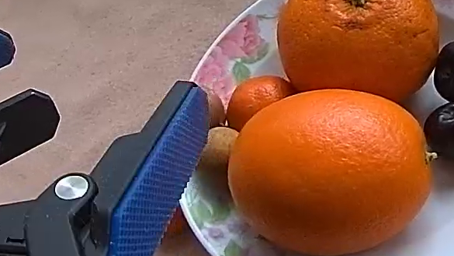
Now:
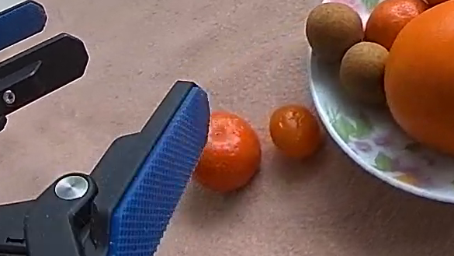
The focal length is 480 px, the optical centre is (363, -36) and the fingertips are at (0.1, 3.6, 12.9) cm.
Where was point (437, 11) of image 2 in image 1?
[282, 106]
